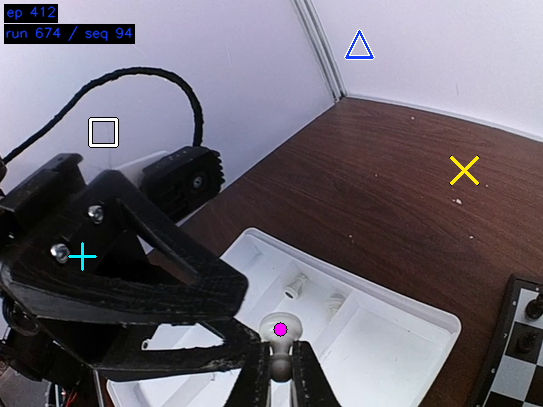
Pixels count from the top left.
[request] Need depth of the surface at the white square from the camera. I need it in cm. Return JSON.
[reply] {"result_cm": 43.4}
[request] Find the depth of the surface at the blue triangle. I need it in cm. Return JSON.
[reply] {"result_cm": 51.7}
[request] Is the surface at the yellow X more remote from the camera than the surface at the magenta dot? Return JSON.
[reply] {"result": true}
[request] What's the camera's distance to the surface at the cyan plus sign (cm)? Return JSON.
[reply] {"result_cm": 8.7}
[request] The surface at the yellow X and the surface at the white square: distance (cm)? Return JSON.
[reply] {"result_cm": 56.9}
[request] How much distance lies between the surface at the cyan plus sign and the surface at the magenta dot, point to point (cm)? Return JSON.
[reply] {"result_cm": 7.5}
